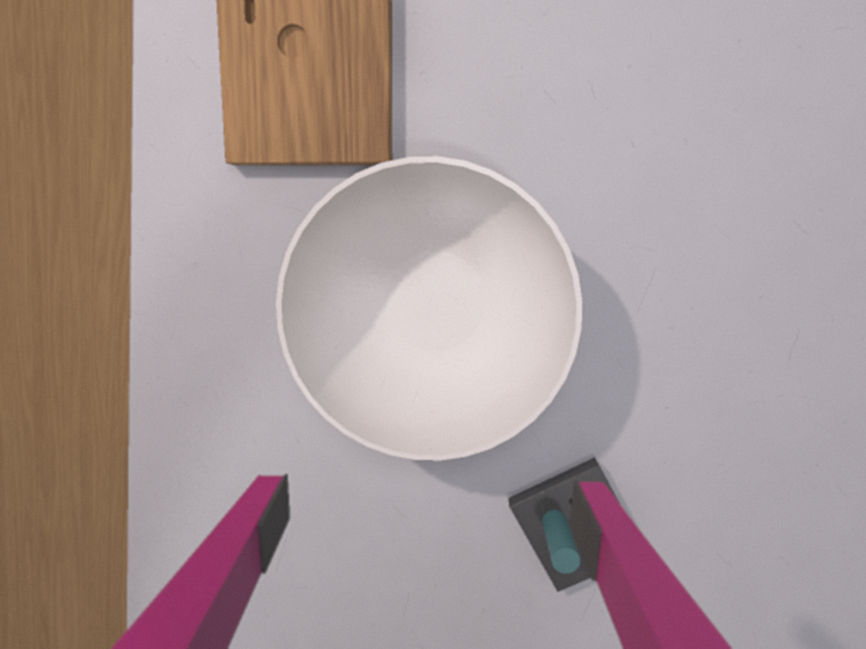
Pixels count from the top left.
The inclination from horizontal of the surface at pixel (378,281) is 13 deg.
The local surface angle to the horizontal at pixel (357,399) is 63 deg.
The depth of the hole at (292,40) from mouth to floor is 0.5 cm.
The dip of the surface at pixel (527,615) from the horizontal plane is 0 deg.
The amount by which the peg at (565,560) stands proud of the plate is 4.5 cm.
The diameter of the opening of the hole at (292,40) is 2.0 cm.
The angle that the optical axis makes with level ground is 80 deg.
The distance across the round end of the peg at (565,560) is 1.7 cm.
